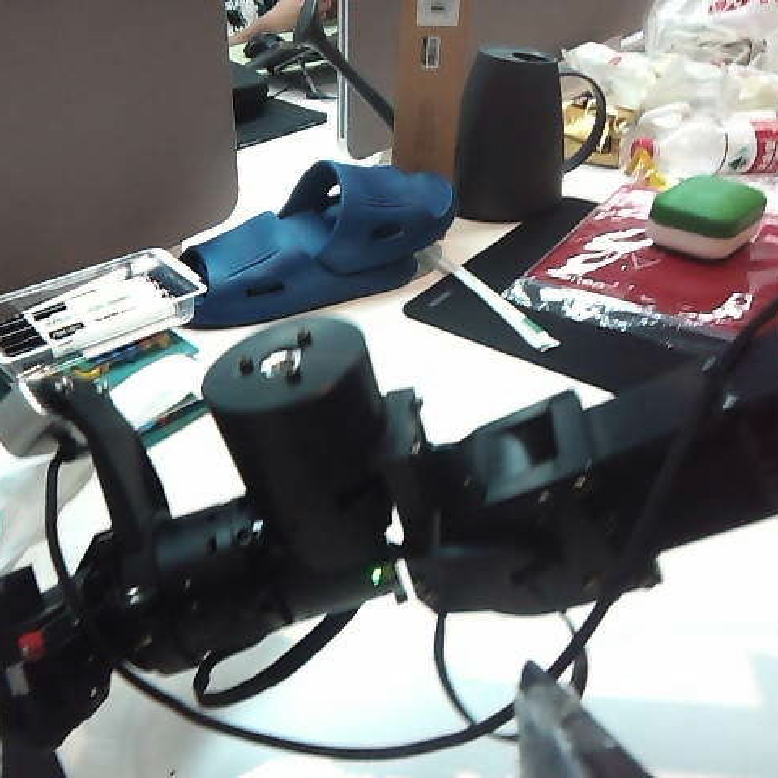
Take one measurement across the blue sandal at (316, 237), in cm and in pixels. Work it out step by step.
Actual size ≈ 13.1 cm
Endpoints: (301, 178), (333, 302)
Apparent size = √((333 − 301)² + (302 − 178)²) = 128 px
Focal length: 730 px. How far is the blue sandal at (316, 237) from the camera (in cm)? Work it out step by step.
Distance = focal length × actual size ÷ apparent size = 730 × 13.1 ÷ 128 = 74.7 cm
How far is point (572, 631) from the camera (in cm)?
42.2
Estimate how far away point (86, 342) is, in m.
0.570
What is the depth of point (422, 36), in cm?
72.8
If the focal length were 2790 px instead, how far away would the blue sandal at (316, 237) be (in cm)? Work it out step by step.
Distance = focal length × actual size ÷ apparent size = 2790 × 13.1 ÷ 128 = 285.5 cm
